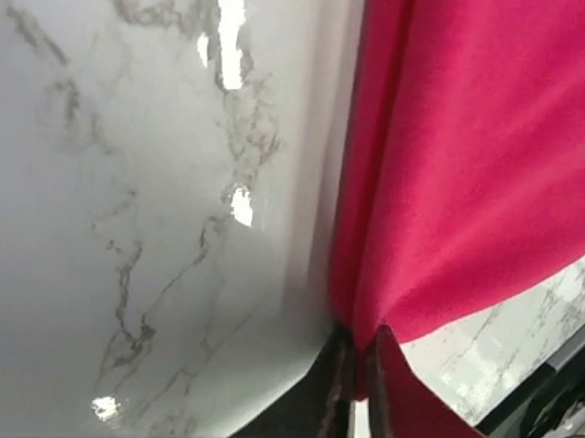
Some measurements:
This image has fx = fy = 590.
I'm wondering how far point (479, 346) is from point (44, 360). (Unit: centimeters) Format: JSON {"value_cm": 19}
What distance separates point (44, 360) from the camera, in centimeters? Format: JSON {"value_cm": 9}
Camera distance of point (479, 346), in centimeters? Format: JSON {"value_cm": 24}
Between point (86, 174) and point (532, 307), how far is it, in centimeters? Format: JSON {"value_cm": 23}
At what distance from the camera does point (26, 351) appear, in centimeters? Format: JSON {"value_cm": 9}
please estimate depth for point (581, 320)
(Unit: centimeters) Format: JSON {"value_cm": 36}
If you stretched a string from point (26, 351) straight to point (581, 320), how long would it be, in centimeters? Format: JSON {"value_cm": 36}
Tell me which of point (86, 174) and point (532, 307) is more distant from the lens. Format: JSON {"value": "point (532, 307)"}
